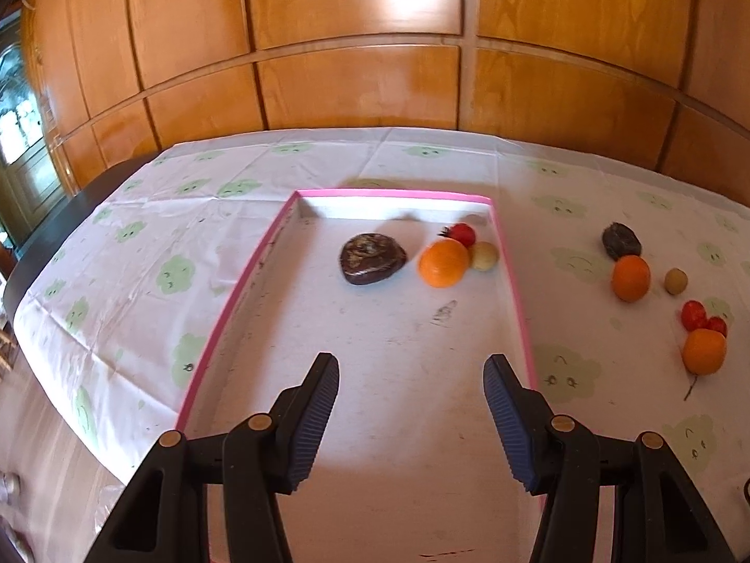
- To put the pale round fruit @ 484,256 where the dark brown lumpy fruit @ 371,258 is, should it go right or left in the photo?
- Left.
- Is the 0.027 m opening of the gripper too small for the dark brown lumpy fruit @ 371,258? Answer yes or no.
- Yes.
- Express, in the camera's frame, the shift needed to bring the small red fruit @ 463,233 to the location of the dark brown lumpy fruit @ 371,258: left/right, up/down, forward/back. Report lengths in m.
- Left by 0.070 m, down by 0.021 m and back by 0.027 m.
